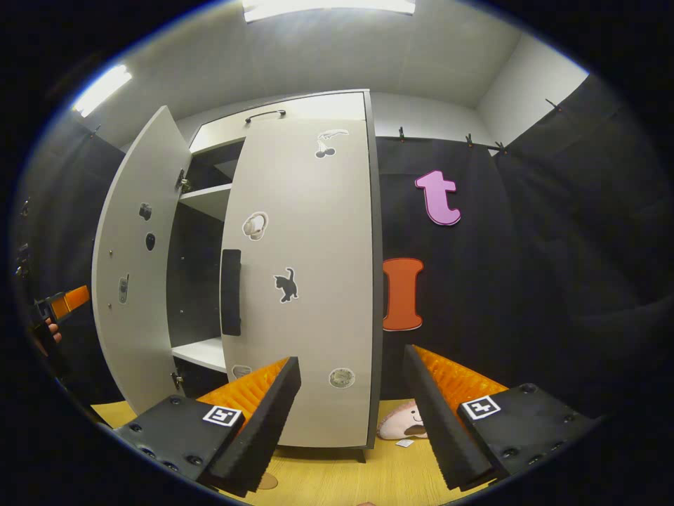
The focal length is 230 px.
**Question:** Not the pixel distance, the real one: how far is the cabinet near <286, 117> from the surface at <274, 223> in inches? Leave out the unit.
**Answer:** 13.4

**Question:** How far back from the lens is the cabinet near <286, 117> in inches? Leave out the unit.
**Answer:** 18.4

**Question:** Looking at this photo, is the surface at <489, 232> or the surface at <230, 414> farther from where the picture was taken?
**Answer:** surface at <489, 232>

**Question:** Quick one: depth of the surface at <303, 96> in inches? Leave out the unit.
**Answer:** 19.1

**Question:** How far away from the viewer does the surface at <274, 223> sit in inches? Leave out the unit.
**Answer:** 15.7

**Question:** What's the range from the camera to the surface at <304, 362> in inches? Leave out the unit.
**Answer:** 13.4

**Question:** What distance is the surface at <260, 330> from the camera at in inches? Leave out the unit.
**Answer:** 14.3

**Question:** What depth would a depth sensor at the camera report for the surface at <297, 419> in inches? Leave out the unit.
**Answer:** 12.5

